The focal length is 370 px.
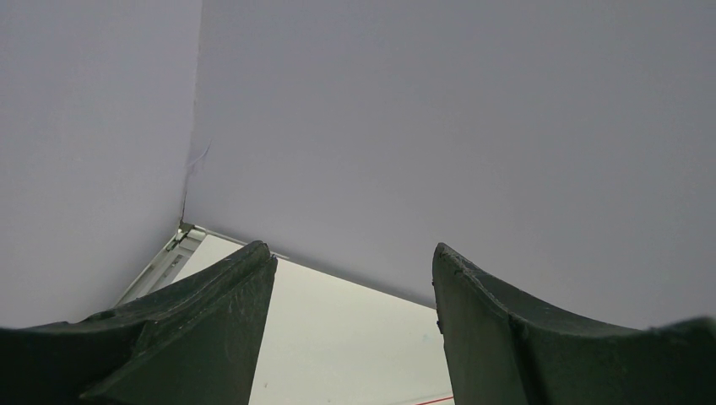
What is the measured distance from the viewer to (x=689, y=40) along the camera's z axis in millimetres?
434

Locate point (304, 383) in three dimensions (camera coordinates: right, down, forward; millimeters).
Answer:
(-84, 254, 524)

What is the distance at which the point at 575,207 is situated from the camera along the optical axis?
0.58m

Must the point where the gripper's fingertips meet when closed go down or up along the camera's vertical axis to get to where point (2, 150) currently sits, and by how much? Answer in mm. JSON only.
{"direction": "up", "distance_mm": 59}

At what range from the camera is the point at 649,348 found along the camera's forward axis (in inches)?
1.48

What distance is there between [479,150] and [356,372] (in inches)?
15.24

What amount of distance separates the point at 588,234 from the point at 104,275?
0.73 metres

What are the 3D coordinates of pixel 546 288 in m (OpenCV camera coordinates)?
(0.342, 0.153, 0.679)

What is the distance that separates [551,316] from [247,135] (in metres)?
0.58

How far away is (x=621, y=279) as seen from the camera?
64.4 centimetres

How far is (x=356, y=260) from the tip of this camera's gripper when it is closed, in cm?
56.0

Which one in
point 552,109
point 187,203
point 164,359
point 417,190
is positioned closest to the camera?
point 164,359

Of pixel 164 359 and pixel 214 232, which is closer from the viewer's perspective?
pixel 164 359

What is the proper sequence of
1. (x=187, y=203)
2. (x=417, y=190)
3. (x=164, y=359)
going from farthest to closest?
1. (x=187, y=203)
2. (x=417, y=190)
3. (x=164, y=359)

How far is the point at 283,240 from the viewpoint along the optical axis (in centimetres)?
70.2

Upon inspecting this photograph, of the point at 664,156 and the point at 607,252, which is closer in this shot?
the point at 664,156

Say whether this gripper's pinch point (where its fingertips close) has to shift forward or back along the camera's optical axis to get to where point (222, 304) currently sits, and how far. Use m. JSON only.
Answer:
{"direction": "back", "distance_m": 0.052}

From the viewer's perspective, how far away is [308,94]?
0.54 metres

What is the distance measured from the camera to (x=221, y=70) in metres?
0.53

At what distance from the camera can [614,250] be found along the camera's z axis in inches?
24.09

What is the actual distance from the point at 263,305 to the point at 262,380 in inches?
17.32

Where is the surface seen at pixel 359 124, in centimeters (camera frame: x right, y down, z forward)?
(-0.6, -12.4, 55.1)

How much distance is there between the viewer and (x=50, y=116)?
307mm

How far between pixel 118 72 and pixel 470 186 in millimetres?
482

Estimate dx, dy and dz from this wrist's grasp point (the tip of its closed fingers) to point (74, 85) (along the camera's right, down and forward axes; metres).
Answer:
(-0.250, -0.124, 0.170)

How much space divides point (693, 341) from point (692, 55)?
1.922 ft
